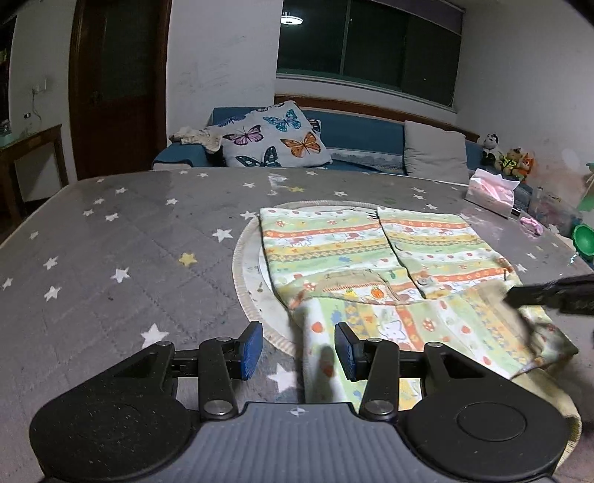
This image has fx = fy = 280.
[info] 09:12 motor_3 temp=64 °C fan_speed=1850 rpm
Prompt: Okay, point (162, 459) versus point (286, 152): which one's closer to the camera?
Response: point (162, 459)

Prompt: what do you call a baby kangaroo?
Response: a baby kangaroo is called a joey.

Prompt: How far is point (525, 195) from me, looking through this camera? (in metres)
Response: 1.521 m

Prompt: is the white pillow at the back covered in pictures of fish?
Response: no, the pillow has butterflies on it, not fish.

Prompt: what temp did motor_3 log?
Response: 64 °c

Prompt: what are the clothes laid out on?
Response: a table with a grey star-print cover

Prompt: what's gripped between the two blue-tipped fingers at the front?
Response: nothing, they're open and empty

Prompt: please estimate depth for the striped cartoon-print cotton garment seen at (375, 268)
(in metres)
Response: 0.286 m

